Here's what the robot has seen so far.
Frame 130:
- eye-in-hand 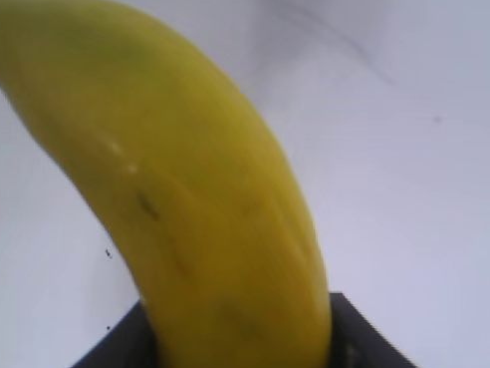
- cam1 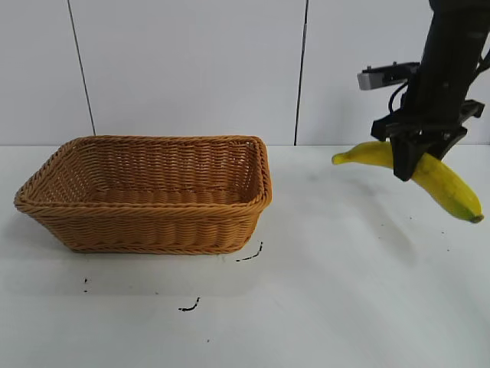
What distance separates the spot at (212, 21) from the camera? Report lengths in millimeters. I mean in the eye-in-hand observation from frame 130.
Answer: Approx. 227 mm.
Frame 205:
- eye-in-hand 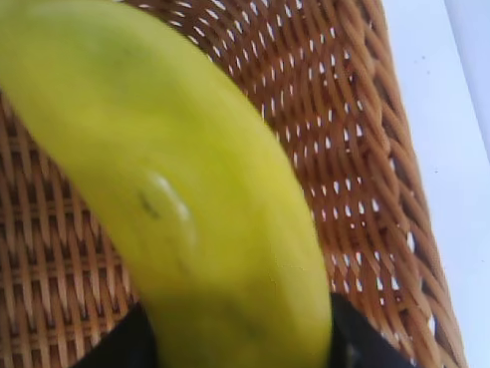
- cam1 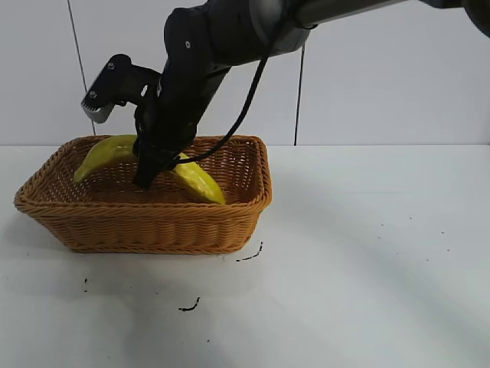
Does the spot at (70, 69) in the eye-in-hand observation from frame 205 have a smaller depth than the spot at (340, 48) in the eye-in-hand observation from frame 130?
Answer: Yep.
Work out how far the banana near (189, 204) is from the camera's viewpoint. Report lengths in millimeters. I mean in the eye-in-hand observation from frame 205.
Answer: Approx. 86 mm.
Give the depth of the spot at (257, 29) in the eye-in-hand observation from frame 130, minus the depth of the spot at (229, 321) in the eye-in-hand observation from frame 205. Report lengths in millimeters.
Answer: 140 mm.
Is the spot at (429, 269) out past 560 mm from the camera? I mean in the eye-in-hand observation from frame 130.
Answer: Nope.
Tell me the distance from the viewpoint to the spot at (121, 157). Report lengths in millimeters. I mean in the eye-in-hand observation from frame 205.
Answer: Approx. 86 mm.
